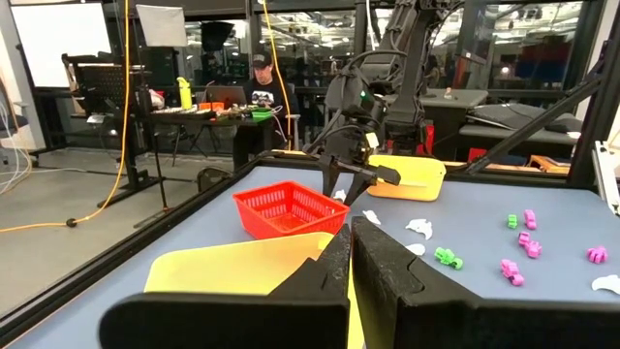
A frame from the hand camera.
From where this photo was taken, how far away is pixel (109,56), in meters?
2.18m

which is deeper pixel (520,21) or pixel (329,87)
pixel (520,21)

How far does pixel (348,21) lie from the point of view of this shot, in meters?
3.38m

